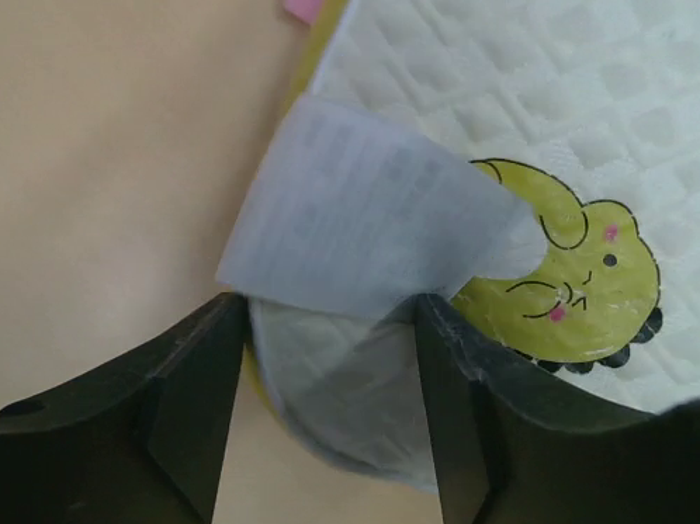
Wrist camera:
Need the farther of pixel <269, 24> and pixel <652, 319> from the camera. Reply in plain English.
Given pixel <269, 24> and pixel <652, 319>, the farther one from the lens is pixel <269, 24>.
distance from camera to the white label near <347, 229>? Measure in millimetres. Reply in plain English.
From where the picture was taken, the white label near <347, 229> is about 132 mm away.
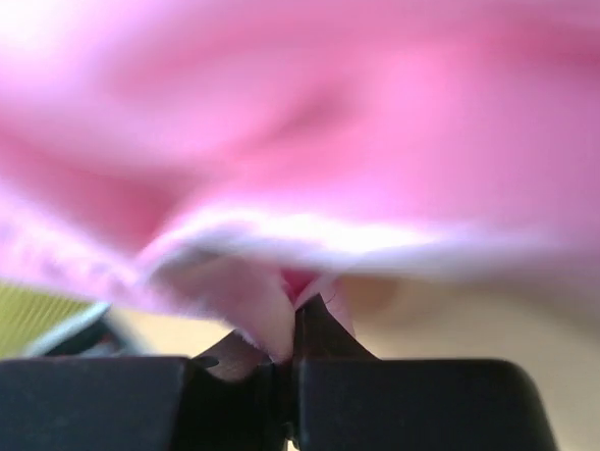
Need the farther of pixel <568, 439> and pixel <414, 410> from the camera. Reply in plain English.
Given pixel <568, 439> and pixel <414, 410>, the farther one from the lens is pixel <568, 439>.
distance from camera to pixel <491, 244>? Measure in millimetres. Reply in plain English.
From where the picture was taken, pixel <491, 244> is about 133 mm away.
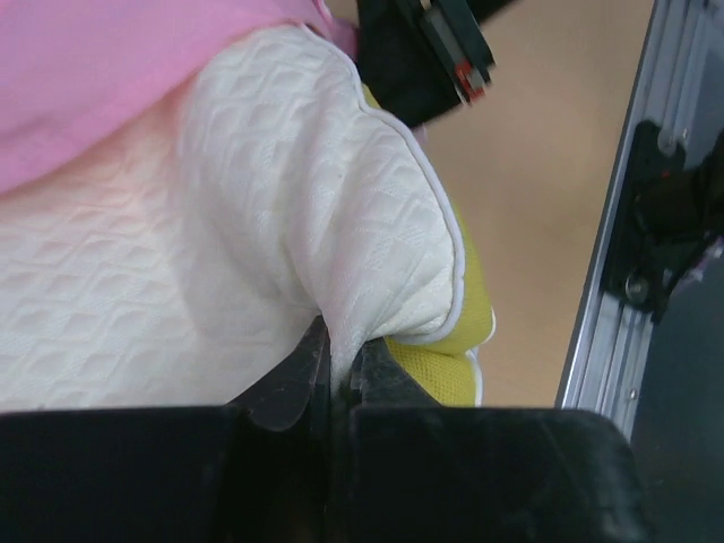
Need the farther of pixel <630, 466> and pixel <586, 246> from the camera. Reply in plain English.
Given pixel <630, 466> and pixel <586, 246>, the farther one from the lens is pixel <586, 246>.
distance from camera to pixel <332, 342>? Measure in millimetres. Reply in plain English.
From where the picture was taken, pixel <332, 342> is about 115 mm away.
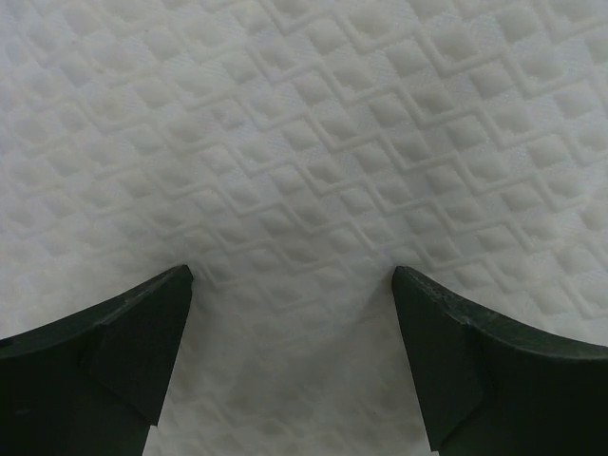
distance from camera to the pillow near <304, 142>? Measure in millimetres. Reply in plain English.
From where the picture was taken, the pillow near <304, 142> is about 132 mm away.
